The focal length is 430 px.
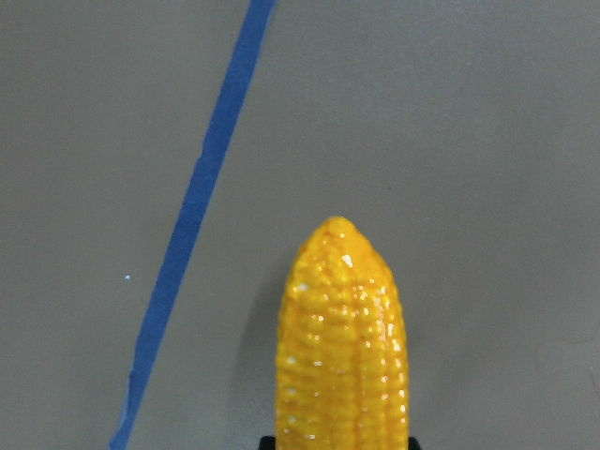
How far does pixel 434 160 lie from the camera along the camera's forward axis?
171 millimetres

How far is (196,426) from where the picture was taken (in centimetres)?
19.1

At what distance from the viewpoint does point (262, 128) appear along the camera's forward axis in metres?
0.17

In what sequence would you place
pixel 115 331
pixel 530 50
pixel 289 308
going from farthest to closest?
1. pixel 115 331
2. pixel 530 50
3. pixel 289 308

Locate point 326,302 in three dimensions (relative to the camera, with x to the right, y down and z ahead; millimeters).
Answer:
(8, 23, 125)

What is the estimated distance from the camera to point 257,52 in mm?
166

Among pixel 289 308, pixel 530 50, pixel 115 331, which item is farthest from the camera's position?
pixel 115 331

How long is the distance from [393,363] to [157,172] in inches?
4.53

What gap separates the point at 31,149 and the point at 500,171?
7.39 inches

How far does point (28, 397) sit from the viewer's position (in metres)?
0.19

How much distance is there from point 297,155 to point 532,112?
9.3 centimetres

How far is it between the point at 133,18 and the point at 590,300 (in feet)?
0.71

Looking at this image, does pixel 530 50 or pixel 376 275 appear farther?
pixel 530 50

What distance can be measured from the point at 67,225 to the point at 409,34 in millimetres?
156

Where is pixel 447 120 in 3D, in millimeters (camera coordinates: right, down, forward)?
(58, -40, 169)

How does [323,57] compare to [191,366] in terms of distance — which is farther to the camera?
[191,366]

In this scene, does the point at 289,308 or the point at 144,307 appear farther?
the point at 144,307

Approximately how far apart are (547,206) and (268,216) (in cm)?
11.2

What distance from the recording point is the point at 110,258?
0.18 m

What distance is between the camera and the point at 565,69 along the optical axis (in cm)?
16.5

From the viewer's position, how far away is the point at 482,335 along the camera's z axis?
181mm

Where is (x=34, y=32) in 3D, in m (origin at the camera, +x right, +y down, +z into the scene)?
(-0.103, -0.074, 0.167)

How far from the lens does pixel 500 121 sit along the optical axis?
168 mm
